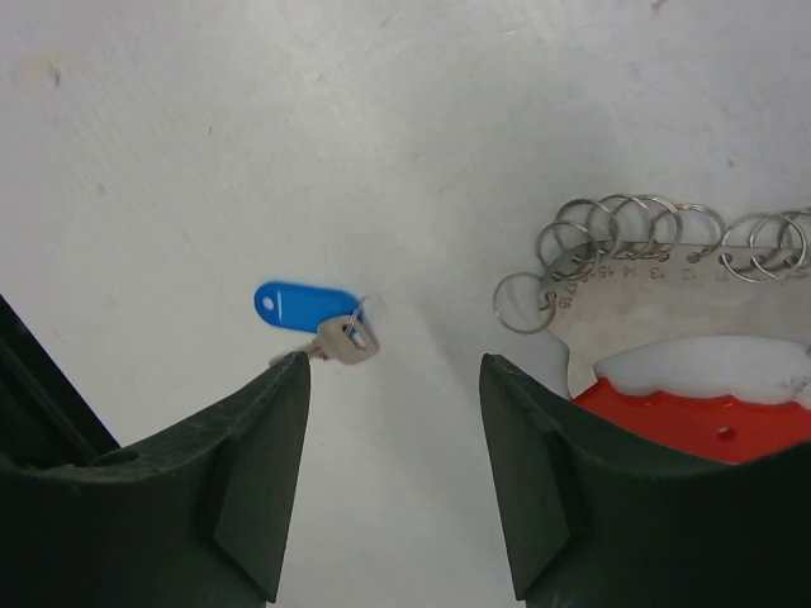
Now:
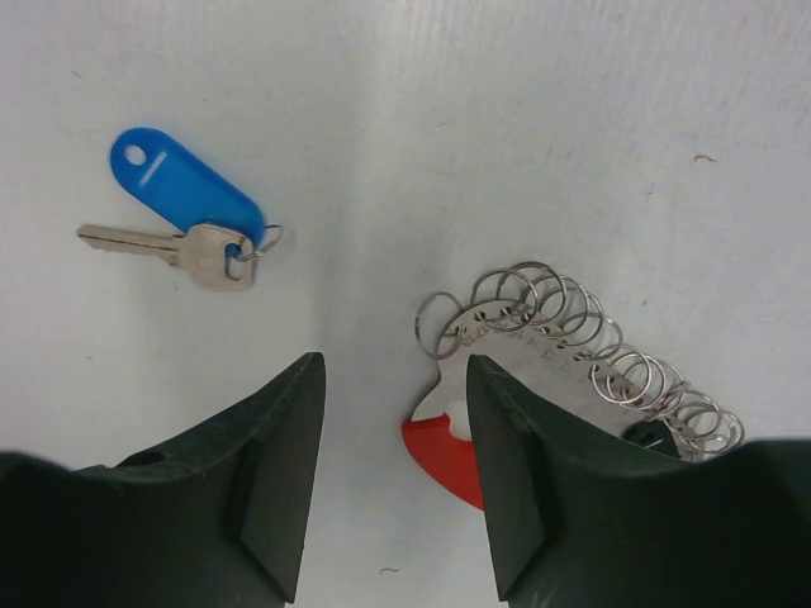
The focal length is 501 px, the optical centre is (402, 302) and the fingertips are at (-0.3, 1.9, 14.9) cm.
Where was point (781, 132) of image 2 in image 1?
out of view
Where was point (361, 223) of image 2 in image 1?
[417, 260]
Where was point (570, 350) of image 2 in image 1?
[678, 256]
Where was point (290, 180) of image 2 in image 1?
[354, 262]
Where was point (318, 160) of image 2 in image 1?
[361, 238]
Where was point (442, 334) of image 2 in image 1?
[539, 308]
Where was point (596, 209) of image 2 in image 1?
[594, 123]
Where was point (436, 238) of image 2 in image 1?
[475, 238]
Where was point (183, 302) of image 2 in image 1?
[347, 381]
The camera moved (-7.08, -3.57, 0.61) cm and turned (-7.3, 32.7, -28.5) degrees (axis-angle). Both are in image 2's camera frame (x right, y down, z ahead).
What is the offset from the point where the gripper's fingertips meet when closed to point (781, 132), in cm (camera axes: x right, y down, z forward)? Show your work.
Same point in image 1: out of view, so can't triangulate
Depth by eye ~ 16.2 cm
Right of the camera ~ 12.4 cm
Down from the camera ~ -5.6 cm
Offset = (right, down, depth) - fingertips = (12.4, -5.6, 16.2) - (-0.3, 1.9, 14.9) = (12.7, -7.5, 1.3) cm
Would closing now pinch that exact spot? no
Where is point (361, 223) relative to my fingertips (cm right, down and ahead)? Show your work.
Same point in image 1: (417, 260)
Lens distortion: small
Corrected for the turn = (417, 260) rotated by (7.3, -32.7, 28.5) degrees = (154, 120)
Parallax in x = 154 - 361 = -207 px
Pixels from centre = 154 - 402 = -248 px
Depth = (focal length * move right - pixels from centre * move ahead) / parallax = (501 * (-7.08) - (-248) * 0.61) / (-207) = (-3547.08 - (-151.28)) / (-207) = -3395.8 / (-207) = 16.4 cm
Right of the camera = (x - centre x) * depth / focal length = (361 - 402) * 16.4 / 501 = -1.3 cm
Down from the camera = (y - centre y) * depth / focal length = (223 - 302) * 16.4 / 501 = -2.6 cm
Offset = (right, down, depth) - fingertips = (-1.3, -2.6, 16.4) - (-0.3, 1.9, 14.9) = (-1.0, -4.5, 1.5) cm
Would closing now pinch that exact spot? no
